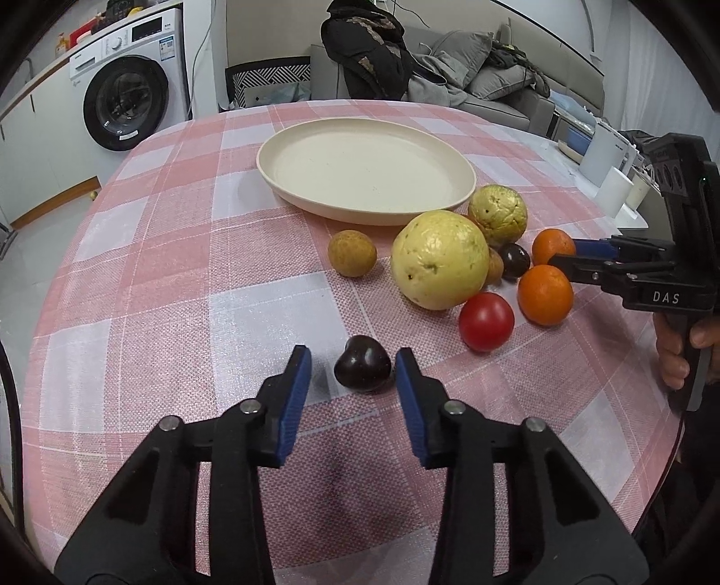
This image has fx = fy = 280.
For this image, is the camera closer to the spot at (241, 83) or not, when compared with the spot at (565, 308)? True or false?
False
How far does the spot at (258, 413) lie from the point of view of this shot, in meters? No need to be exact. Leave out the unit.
0.07
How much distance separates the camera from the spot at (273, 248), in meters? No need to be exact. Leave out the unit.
0.18
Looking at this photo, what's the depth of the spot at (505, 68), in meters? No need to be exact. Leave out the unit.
1.05
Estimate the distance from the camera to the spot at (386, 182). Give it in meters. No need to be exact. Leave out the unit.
0.23
